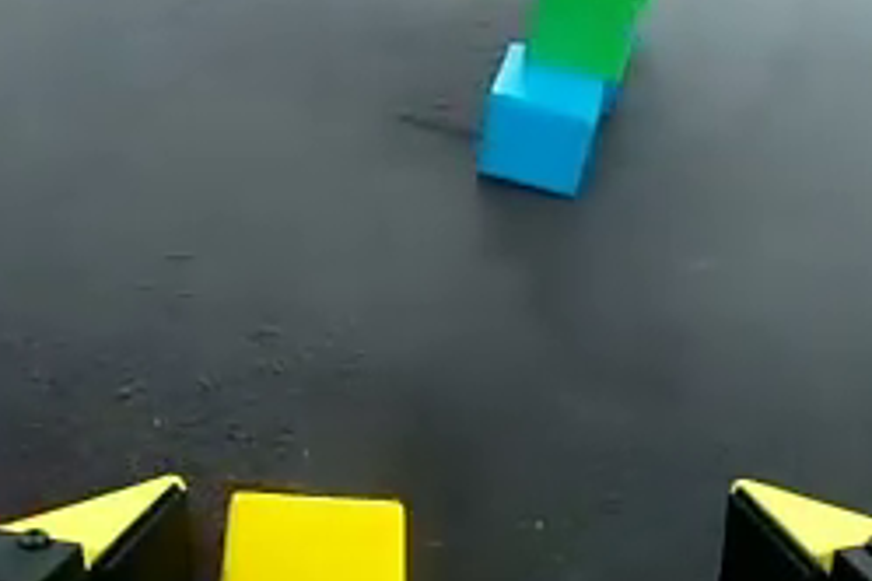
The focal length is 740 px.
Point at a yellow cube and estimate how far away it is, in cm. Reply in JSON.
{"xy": [316, 565], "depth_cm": 11.3}
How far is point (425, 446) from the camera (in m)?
0.162
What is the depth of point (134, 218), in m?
0.198
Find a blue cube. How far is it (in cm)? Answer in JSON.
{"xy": [541, 120], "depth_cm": 20.4}
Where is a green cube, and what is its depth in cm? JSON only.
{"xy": [586, 12], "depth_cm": 19.9}
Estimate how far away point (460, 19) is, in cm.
28.4
